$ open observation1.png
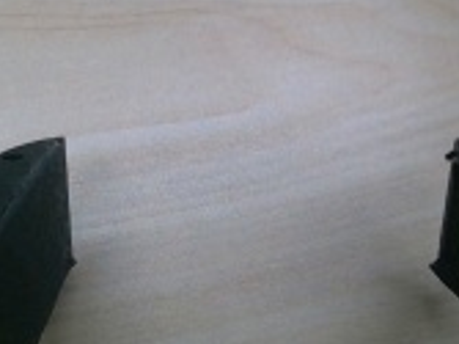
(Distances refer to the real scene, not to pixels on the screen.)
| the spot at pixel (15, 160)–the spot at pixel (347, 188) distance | 65 millimetres |
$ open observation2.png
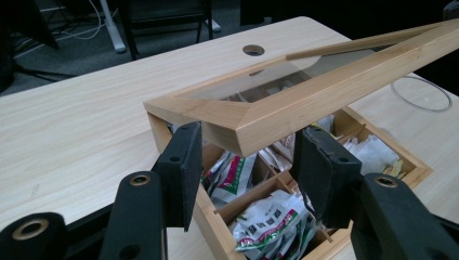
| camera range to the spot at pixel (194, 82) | 443 millimetres |
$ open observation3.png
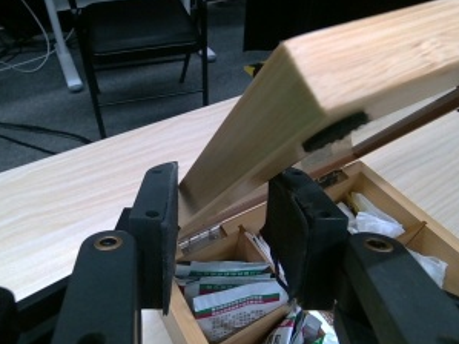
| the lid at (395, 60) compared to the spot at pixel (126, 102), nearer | The lid at (395, 60) |
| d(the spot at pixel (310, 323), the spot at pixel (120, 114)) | 1429 millimetres |
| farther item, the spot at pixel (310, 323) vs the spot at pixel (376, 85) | The spot at pixel (310, 323) |
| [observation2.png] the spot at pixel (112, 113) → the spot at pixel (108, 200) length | 154 millimetres |
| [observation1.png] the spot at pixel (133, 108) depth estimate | 122 millimetres |
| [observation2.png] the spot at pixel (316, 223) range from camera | 201 millimetres |
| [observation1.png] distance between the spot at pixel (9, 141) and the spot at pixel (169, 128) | 32 millimetres |
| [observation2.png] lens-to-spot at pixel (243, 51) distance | 525 millimetres |
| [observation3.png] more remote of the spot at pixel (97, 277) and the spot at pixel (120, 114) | The spot at pixel (120, 114) |
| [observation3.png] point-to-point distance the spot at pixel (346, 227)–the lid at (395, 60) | 38 millimetres |
